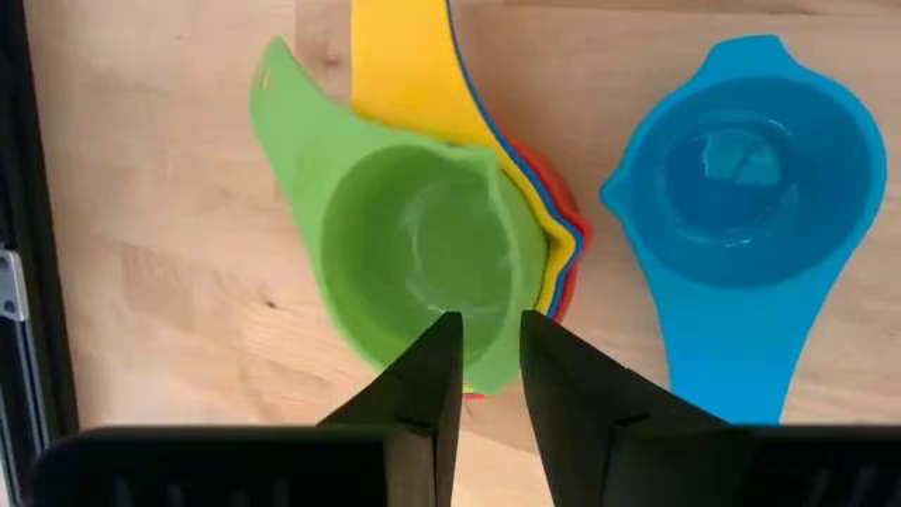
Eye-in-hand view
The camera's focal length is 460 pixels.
My hand camera: how far up or down to the yellow cup near <408, 71> from my aim? Use a full sentence.
Measured in the wrist cam image, the yellow cup near <408, 71>'s vertical distance from the end effector's aim line is 61 millimeters up.
Please say if the yellow cup near <408, 71> is on the left or right of the tool. Use a full sentence.
To reach the yellow cup near <408, 71>, the hand has to go left.
To aim straight at the light blue cup near <739, 183>, how far up or down in the tool frame should the gripper travel? Use a full sentence.
In the tool frame, the up-or-down offset from the tool line to the light blue cup near <739, 183> is 28 millimeters up.
Should the end effector go left or right so it's aligned with the green cup near <416, 261>? Use a full sentence.
From the hand's current position, the green cup near <416, 261> is to the left.
Test item: indicate whether the light blue cup near <739, 183> is located left or right of the gripper. Use a full sentence.
From the hand's current position, the light blue cup near <739, 183> is to the right.
How far forward is the green cup near <416, 261>, measured from the fingertips along where the gripper points? Use a full sentence.
The gripper's remaining advance to be level with the green cup near <416, 261> is 61 millimeters.
Depth reading at the light blue cup near <739, 183>? Use a full sentence.
The camera sees the light blue cup near <739, 183> at a depth of 147 millimeters.
